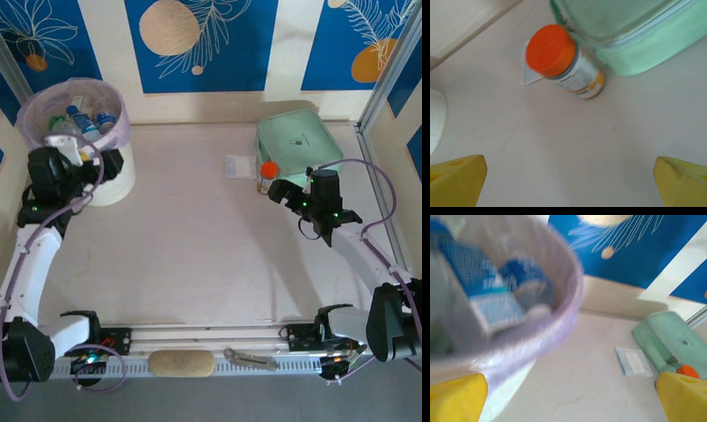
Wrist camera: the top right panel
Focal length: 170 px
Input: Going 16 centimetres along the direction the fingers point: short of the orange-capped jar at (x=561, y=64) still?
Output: No
